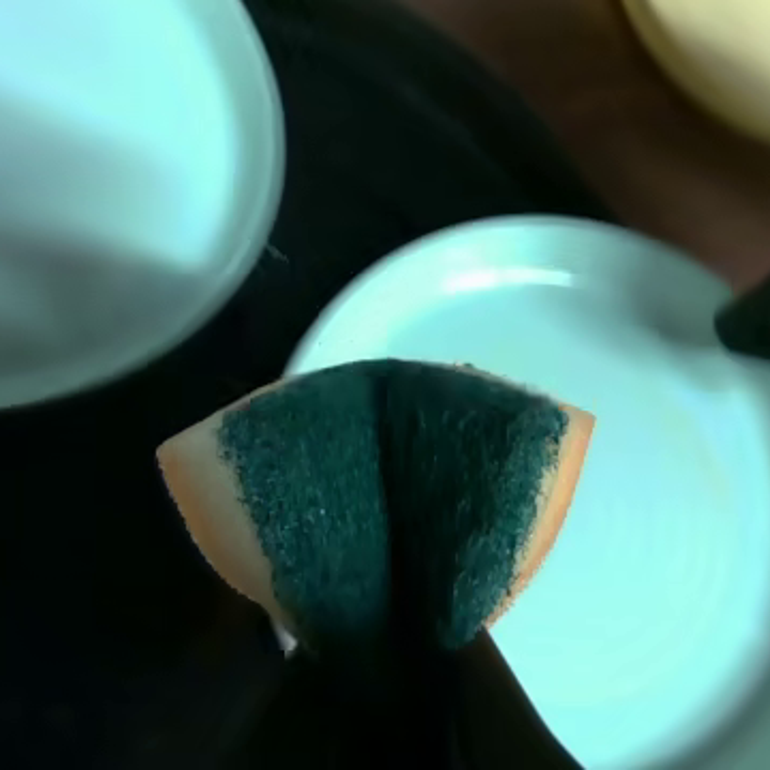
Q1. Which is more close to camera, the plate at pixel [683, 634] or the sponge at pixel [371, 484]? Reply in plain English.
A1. Of the two, the plate at pixel [683, 634] and the sponge at pixel [371, 484], the one nearest the camera is the sponge.

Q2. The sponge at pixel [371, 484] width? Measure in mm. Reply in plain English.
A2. The width across the sponge at pixel [371, 484] works out to 32 millimeters.

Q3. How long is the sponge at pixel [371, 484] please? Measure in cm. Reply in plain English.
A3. The real-world length of the sponge at pixel [371, 484] comes to approximately 5 centimeters.

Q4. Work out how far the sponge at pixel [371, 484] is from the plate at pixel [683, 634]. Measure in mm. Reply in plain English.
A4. The sponge at pixel [371, 484] and the plate at pixel [683, 634] are 191 millimeters apart.

